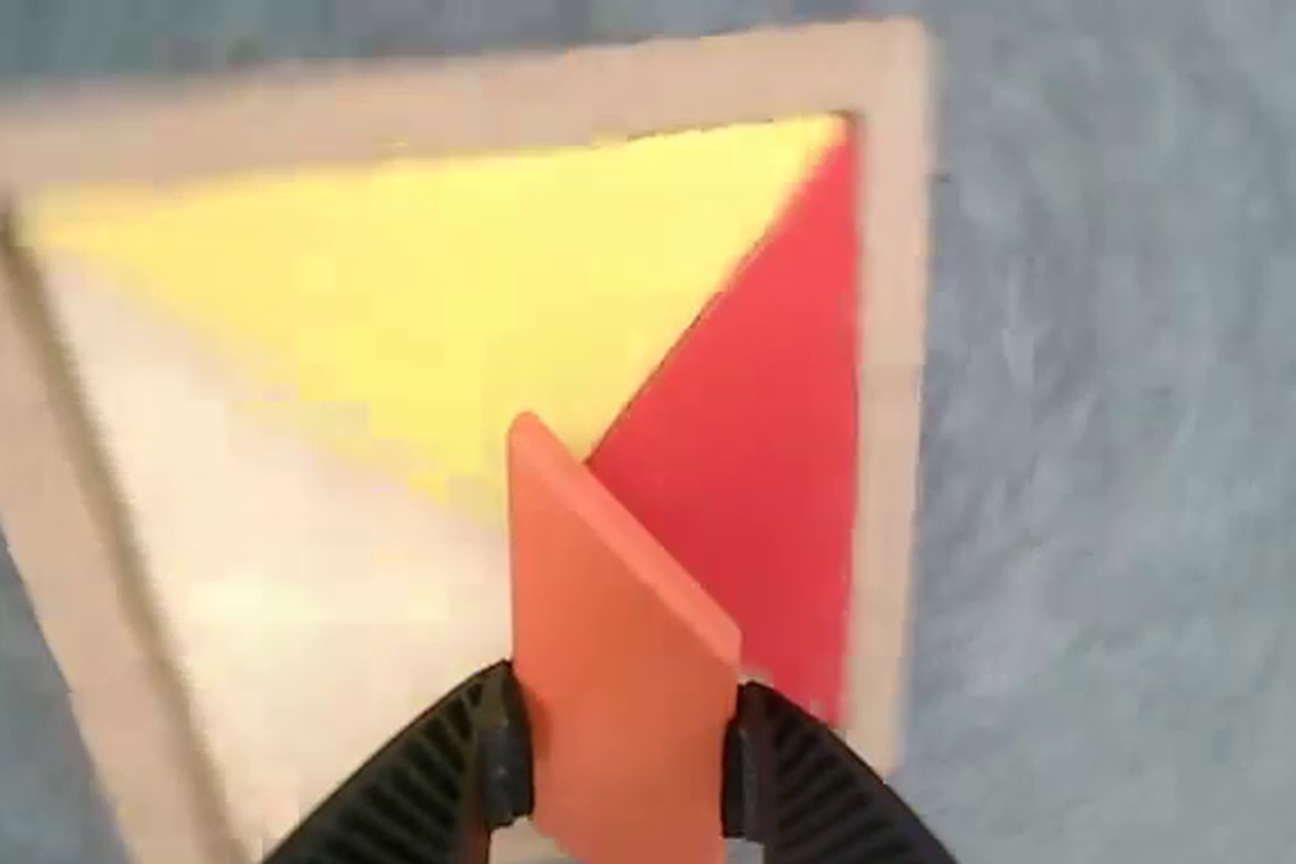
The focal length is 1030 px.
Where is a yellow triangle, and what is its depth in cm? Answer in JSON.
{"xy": [423, 297], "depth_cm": 13.2}
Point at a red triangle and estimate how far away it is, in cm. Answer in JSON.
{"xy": [733, 454], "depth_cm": 15.7}
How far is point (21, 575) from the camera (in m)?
0.14
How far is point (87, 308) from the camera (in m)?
0.12
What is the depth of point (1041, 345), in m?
0.18
